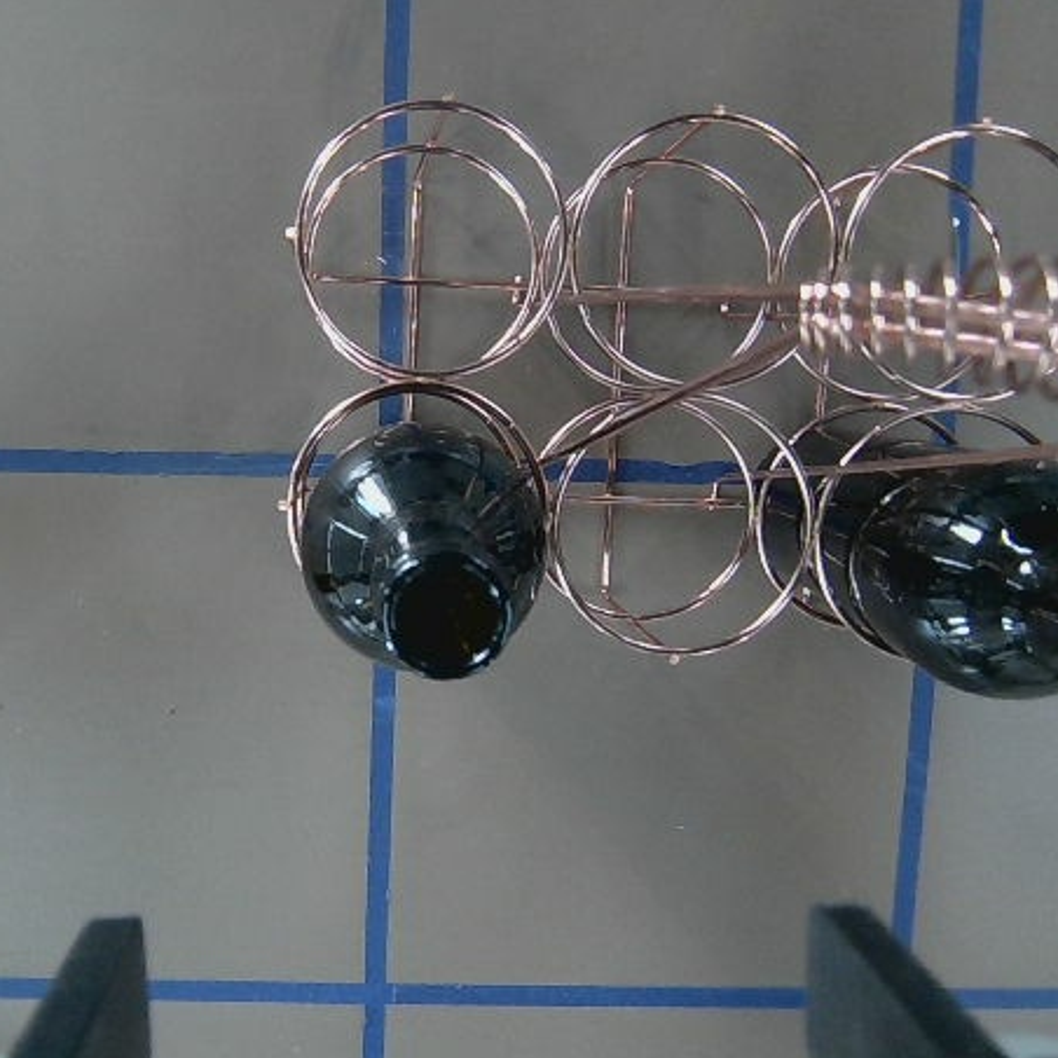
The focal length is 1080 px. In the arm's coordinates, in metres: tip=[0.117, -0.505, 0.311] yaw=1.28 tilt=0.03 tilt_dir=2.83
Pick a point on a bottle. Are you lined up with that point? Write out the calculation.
Bottle: at (438, 499)
Going straight down, the gripper lands at: (419, 625)
Offset right in the image ~ 0.002 m
Offset up in the image ~ 0.060 m
Image right, in the arm's axes = (cos(yaw), sin(yaw)) = (cos(1.28), sin(1.28)) = (0.287, 0.958)
Image up, in the arm's axes = (-sin(yaw), cos(yaw)) = (-0.958, 0.287)
Move = offset right * image right + offset up * image up = 0.002 * (0.287, 0.958) + 0.060 * (-0.958, 0.287) = (-0.057, 0.019) m
Goal = tip + move = (0.117, -0.505) + (-0.057, 0.019) = (0.060, -0.486) m
Distance to move = sqrt((-0.057)**2 + 0.019**2) = 0.060 m
Lined up (within 0.02 m)? 0.060 >= 0.02, so no
